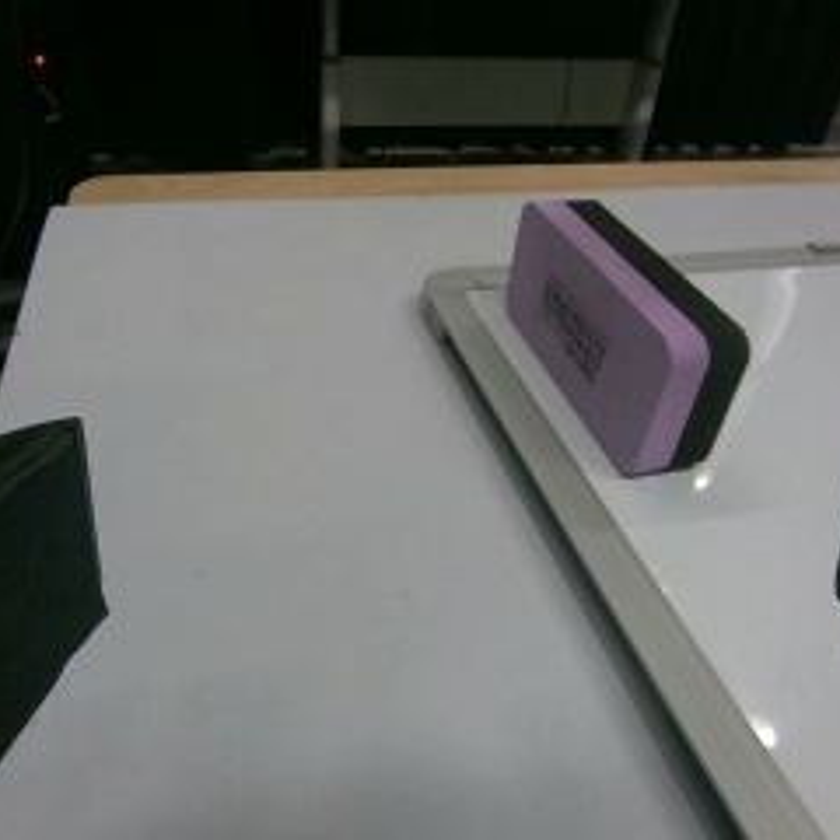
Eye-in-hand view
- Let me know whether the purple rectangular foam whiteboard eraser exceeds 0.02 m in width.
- Yes.
